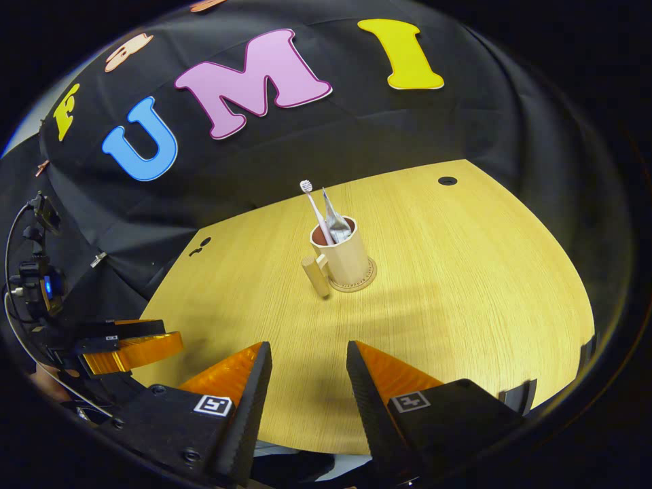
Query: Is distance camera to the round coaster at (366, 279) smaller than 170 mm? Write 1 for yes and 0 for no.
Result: 0
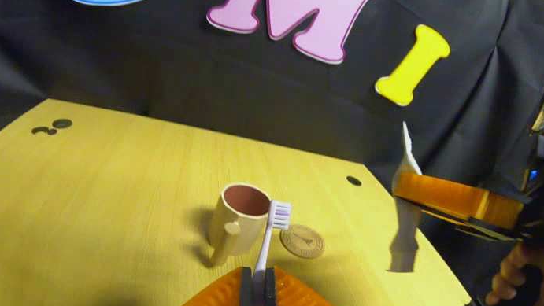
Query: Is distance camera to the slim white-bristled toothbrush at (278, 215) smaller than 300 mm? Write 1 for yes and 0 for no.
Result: 1
